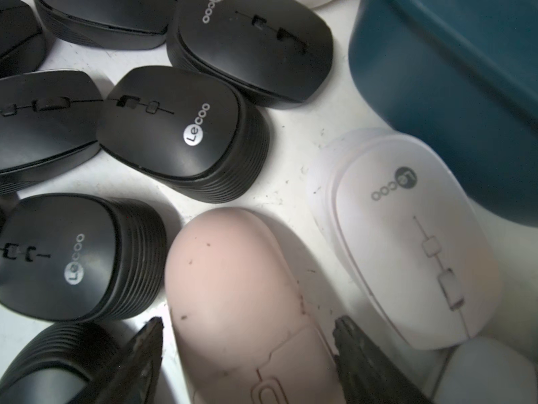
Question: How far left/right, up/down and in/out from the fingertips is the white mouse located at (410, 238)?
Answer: 6 cm right / 3 cm up / 1 cm forward

